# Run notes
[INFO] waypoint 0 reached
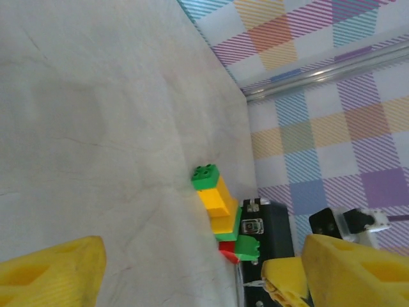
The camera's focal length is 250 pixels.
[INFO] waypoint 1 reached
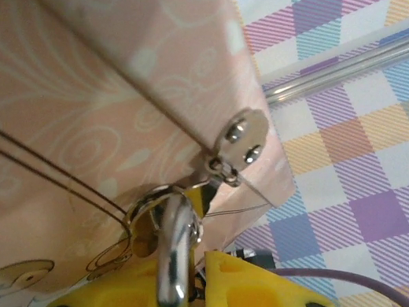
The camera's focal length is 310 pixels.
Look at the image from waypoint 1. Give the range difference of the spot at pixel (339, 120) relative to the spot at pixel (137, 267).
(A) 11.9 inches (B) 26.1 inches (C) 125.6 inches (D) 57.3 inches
B
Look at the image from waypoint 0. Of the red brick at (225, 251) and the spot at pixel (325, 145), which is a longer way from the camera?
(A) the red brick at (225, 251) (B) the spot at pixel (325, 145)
B
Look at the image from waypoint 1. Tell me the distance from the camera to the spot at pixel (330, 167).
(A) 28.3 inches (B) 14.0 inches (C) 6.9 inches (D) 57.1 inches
A
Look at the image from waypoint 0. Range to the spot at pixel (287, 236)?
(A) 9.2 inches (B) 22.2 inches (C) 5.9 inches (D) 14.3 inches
B
